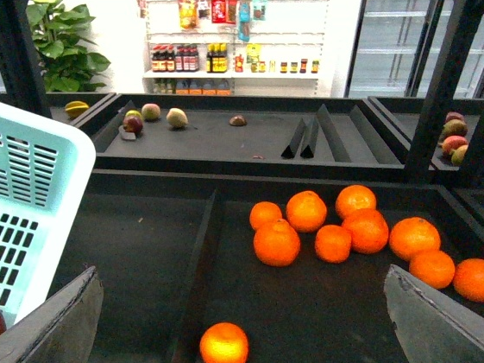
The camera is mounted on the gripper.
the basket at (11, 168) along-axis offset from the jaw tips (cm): 31.5
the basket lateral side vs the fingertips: left
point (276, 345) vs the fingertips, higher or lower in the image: lower
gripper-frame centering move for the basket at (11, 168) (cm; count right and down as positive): [-25.7, 11.2]
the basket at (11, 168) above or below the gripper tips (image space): above
